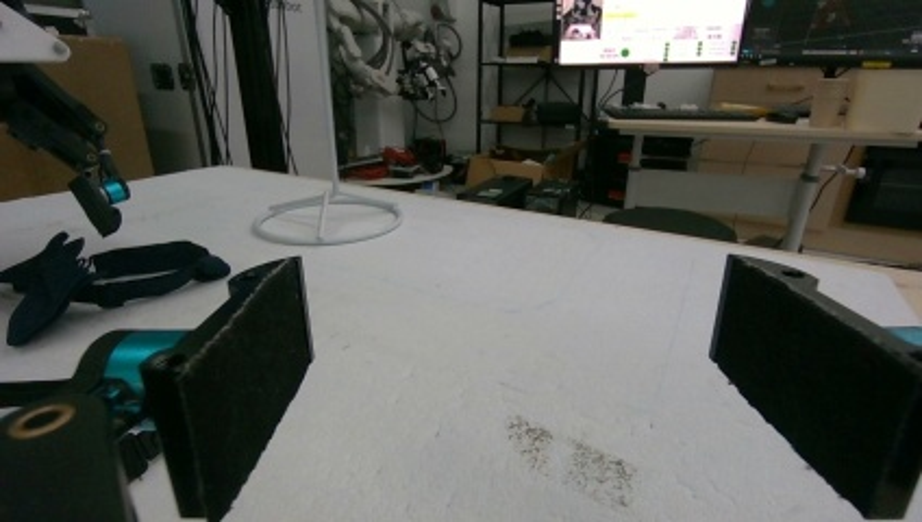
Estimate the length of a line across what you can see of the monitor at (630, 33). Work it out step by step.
Actual size ≈ 58.1 cm
Endpoints: (557, 33), (740, 33)
Apparent size = 740 - 557 = 183 px
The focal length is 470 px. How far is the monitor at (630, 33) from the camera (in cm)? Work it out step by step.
Distance = focal length * actual size / apparent size = 470 * 58.1 / 183 = 149.2 cm
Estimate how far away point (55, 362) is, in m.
0.234
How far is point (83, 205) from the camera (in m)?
0.301
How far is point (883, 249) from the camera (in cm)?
205.9
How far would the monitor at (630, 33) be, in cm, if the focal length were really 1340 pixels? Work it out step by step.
Distance = focal length * actual size / apparent size = 1340 * 58.1 / 183 = 425.4 cm
